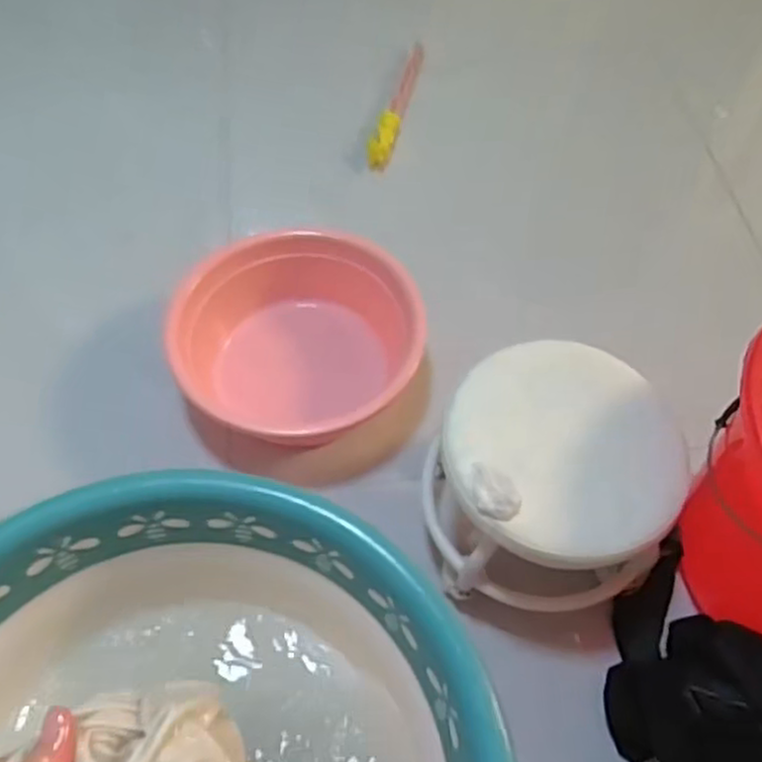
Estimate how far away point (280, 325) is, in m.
0.827
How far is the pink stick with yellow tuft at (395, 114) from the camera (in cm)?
127.5
